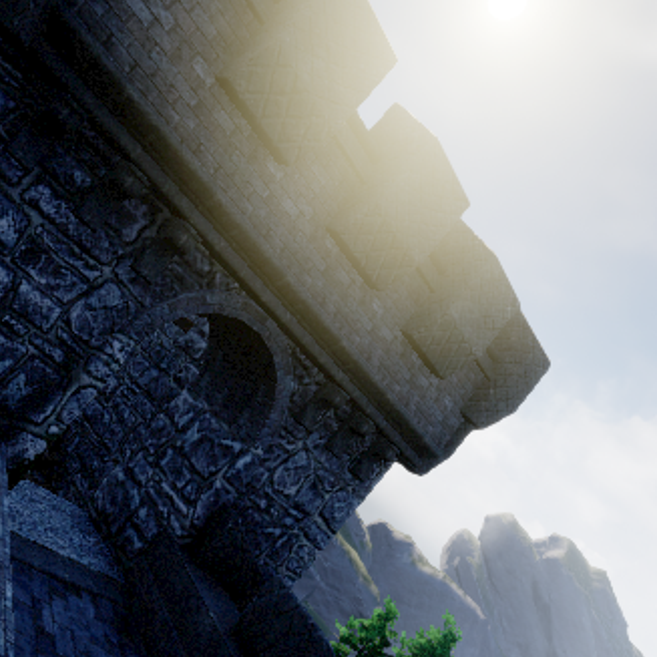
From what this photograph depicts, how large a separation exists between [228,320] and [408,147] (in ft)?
12.5

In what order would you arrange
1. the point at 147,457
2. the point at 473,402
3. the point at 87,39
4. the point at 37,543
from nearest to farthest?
the point at 87,39 → the point at 37,543 → the point at 147,457 → the point at 473,402

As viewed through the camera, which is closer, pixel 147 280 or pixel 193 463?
pixel 147 280

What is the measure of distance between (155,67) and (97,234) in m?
2.00

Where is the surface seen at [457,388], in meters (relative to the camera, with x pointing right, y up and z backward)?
(2.23, -1.07, -12.02)

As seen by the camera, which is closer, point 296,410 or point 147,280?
point 147,280

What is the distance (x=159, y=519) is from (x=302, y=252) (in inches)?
190

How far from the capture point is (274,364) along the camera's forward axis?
962 centimetres

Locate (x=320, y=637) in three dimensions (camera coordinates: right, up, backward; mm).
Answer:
(-122, -3343, -7072)

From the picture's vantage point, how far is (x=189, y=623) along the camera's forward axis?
8.06 m

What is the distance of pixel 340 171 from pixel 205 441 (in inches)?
192

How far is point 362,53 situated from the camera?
744 centimetres

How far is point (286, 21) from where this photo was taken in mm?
6774

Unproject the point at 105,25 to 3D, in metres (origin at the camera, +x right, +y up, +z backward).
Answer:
(-2.19, 2.98, -6.01)

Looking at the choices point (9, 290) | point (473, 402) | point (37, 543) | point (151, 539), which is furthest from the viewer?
point (473, 402)

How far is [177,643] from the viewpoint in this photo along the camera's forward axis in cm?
797

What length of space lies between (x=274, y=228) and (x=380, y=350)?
3085mm

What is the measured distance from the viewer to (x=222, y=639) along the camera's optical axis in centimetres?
756

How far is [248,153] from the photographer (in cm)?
755

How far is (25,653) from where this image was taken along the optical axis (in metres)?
6.04

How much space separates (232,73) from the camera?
266 inches

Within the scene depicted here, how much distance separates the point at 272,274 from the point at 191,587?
4325 millimetres
